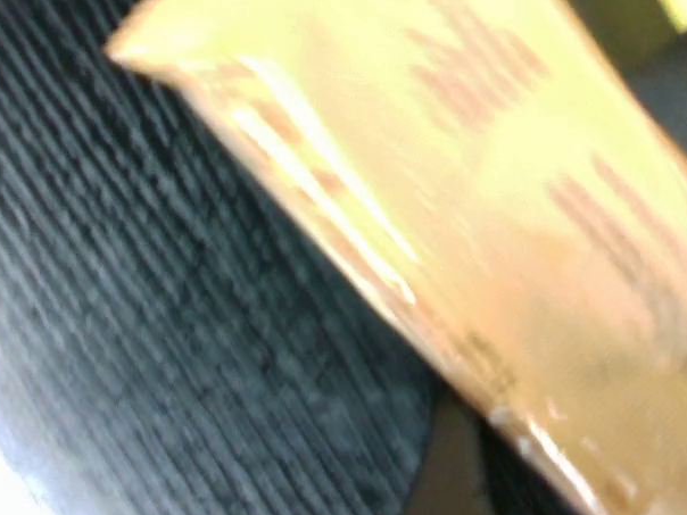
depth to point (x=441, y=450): 94 mm
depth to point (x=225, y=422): 130 mm
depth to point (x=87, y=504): 129 mm
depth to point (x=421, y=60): 121 mm
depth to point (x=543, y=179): 122 mm
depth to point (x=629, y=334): 121 mm
